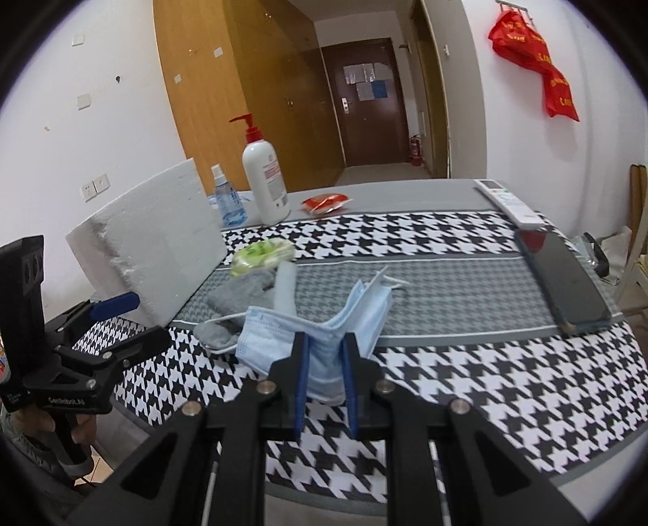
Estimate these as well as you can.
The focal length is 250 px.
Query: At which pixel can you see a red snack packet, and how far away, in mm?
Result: [324, 202], 388 millimetres
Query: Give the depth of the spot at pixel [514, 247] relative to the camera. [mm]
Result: About 240 millimetres
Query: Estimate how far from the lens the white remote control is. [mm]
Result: About 294 millimetres
